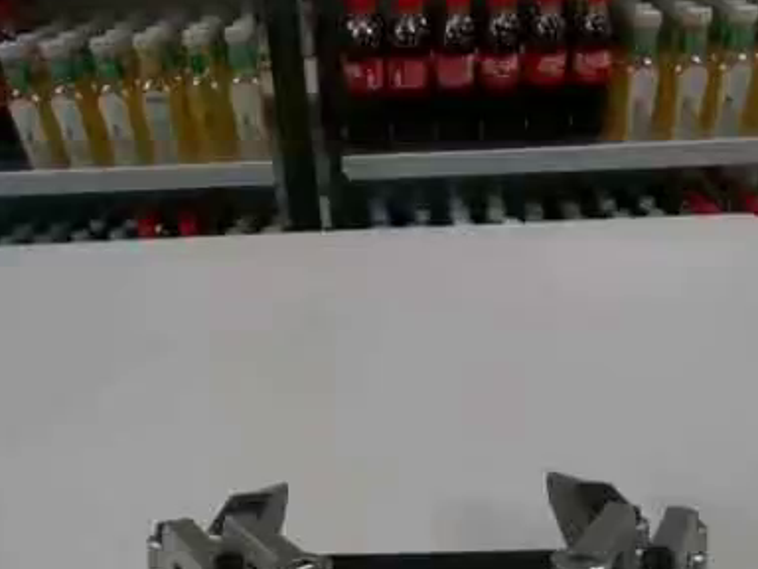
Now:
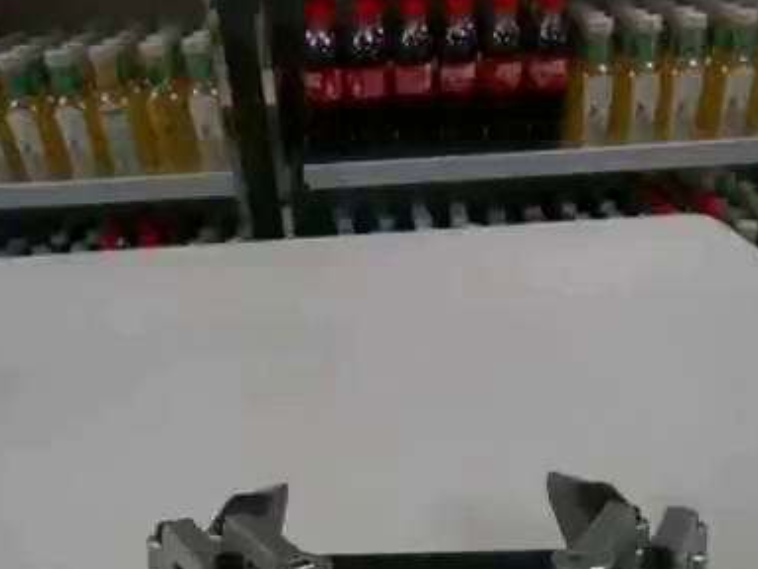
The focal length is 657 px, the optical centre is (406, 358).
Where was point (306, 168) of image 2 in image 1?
[345, 159]
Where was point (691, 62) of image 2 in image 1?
[741, 56]
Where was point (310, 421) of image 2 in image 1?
[360, 416]
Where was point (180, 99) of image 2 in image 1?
[221, 88]
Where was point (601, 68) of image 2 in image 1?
[646, 61]
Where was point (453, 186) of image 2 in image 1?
[490, 180]
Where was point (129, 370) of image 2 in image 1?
[177, 359]
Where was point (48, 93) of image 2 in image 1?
[92, 81]
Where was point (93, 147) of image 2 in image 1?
[135, 134]
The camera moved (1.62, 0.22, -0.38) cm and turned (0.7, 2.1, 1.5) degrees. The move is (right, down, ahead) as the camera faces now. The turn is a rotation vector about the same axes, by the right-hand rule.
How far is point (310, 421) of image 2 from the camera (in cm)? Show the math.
In image 1: (360, 416)
Lens distortion: small
Corrected for the turn = (360, 416) rotated by (-0.7, -2.1, -1.5) degrees = (337, 426)
Parallax in x = 337 − 310 = 27 px
Pixels from centre = 337 − 406 = -69 px
Depth = (focal length × move right − pixels from centre × move ahead) / parallax = (657 × 1.62 − (-69) × (-0.38)) / 27 = (1064.34 − 26.22) / 27 = 1038.12 / 27 = 38.4 cm
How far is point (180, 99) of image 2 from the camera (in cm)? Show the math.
In image 1: (221, 88)
Lens distortion: small
Corrected for the turn = (221, 88) rotated by (-0.7, -2.1, -1.5) degrees = (189, 100)
Parallax in x = 189 − 180 = 9 px, too small to triangulate
Depth ≈ 104.3 cm
